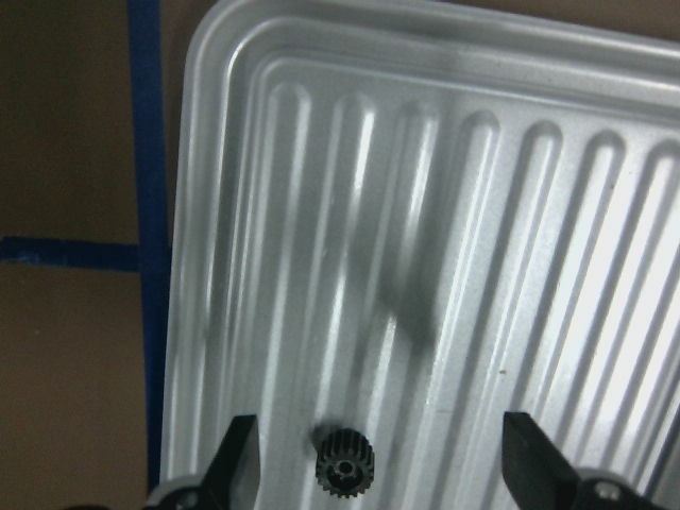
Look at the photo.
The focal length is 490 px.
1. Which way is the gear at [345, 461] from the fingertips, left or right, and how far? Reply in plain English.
1.1 cm left to line up with the gear at [345, 461].
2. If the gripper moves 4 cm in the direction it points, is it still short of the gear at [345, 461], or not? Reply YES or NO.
NO
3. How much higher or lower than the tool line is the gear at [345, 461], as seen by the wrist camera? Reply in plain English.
You need 2.0 cm down.
